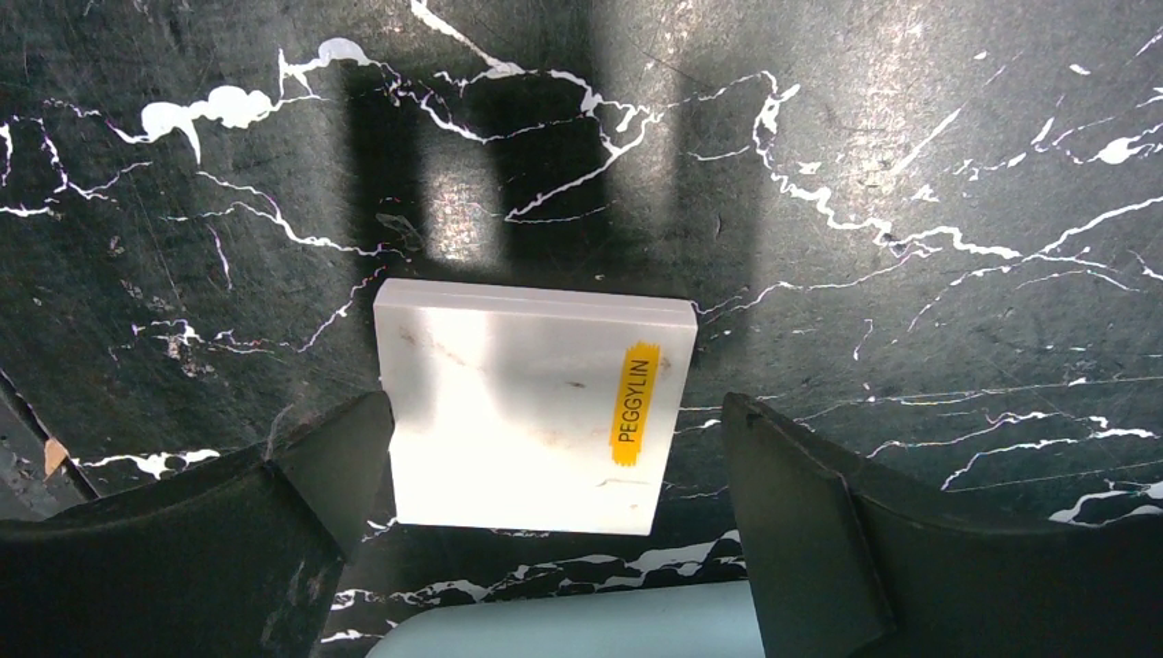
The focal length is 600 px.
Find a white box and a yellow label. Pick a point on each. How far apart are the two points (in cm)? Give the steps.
White box: pixel (523, 369), depth ≈ 14.6 cm
Yellow label: pixel (643, 355), depth ≈ 14.4 cm
Gap in the image plane ≈ 3.0 cm
Depth gap = 14.6 - 14.4 = 0.2 cm
Total distance = √(gap in the image plane² + depth gap²) = √(3.0² + 0.2²) = 3.0 cm
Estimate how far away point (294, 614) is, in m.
0.099
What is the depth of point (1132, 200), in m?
0.139
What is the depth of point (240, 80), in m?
0.121
